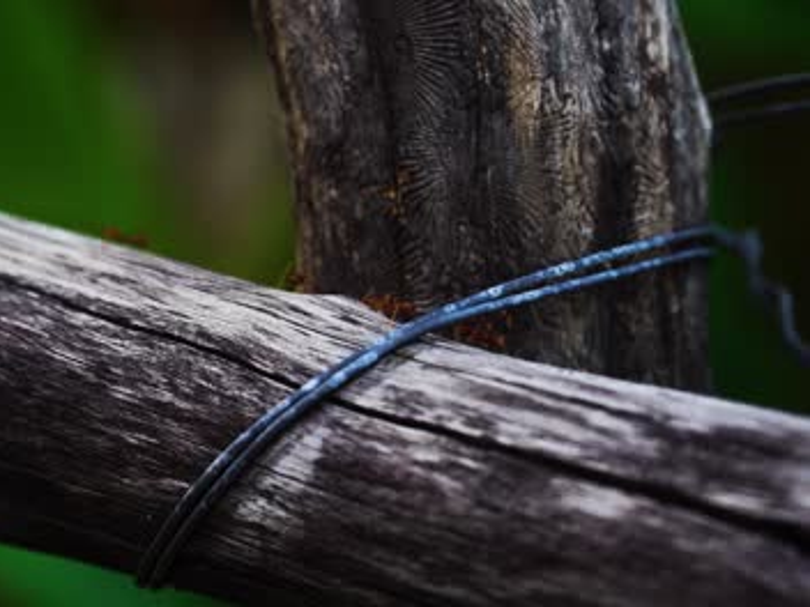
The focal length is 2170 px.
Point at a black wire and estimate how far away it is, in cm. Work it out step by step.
Position in the image: (364, 362)
Opposite edges: (139, 569), (714, 228)
Span in pixels = √((714 − 139)² + (569 − 228)²) = 669 px
True span ≈ 12.5 cm
Depth = focal length × true span / span in pixels = 2170 × 12.5 / 669 = 40.5 cm
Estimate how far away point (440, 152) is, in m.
0.439
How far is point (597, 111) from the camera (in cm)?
44.3
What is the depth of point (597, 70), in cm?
44.0
